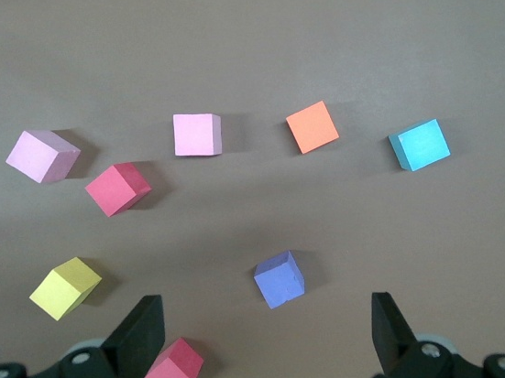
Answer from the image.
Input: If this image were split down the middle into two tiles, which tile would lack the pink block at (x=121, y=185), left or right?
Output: Right
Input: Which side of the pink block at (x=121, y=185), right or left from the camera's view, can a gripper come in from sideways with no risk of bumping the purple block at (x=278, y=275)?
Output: Left
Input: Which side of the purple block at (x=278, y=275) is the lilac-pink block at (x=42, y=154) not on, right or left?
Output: Right
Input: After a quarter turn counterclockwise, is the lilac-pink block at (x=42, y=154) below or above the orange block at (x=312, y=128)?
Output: Below
